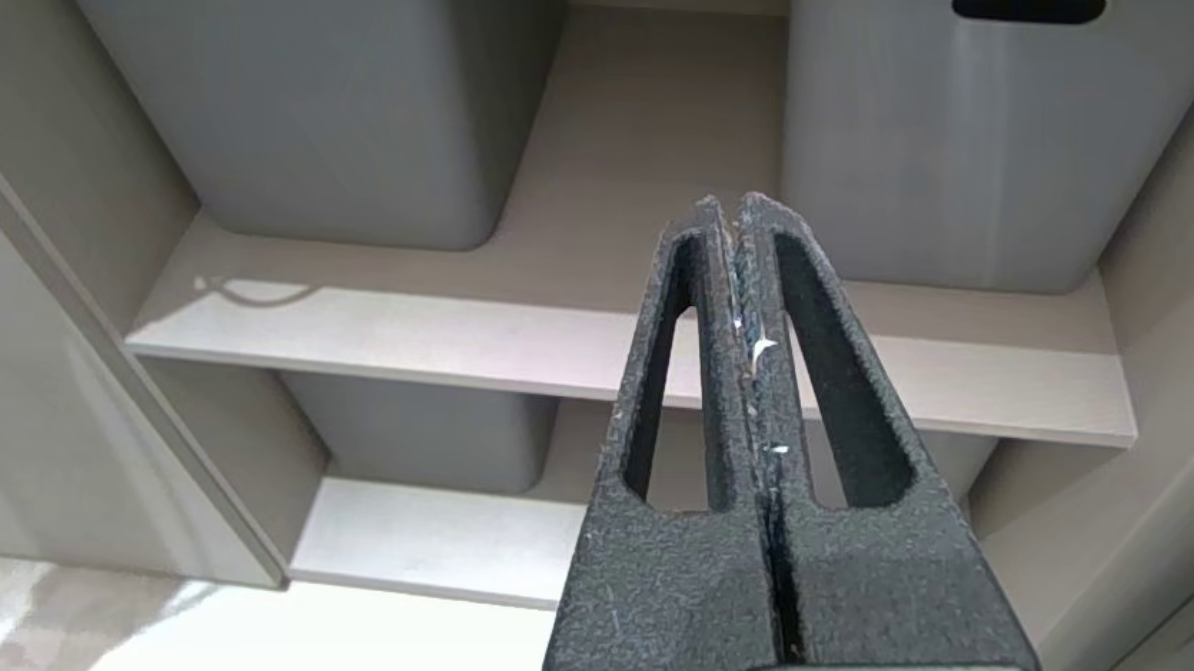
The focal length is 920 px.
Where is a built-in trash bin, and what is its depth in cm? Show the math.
Pixel: (1004, 52)
Endpoints: (787, 96), (1178, 119)
Size in pixels = √((1178 − 787)² + (119 − 96)²) = 392 px
True size ≈ 22.8 cm
Distance from the camera = focal length × true size / size in pixels = 920 × 22.8 / 392 = 53.5 cm
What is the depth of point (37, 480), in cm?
85.2
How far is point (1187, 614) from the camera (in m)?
0.62
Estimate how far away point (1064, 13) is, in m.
0.49
